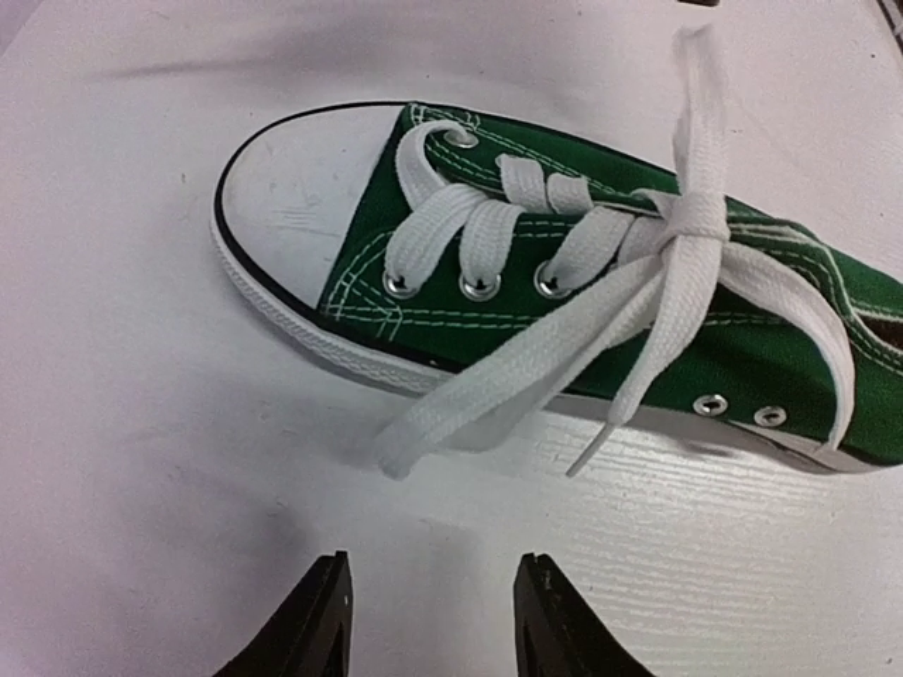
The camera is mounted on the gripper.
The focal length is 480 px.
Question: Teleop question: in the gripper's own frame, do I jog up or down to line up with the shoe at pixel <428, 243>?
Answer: The gripper should go up.

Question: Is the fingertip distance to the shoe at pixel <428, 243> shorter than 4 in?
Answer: Yes

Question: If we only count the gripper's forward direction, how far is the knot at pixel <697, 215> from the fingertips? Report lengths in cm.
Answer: About 1.9 cm along the axis.

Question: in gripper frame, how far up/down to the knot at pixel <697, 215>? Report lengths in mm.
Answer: Move the gripper 72 mm up.

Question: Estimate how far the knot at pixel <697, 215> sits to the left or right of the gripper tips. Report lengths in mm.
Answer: Probably 48 mm right.

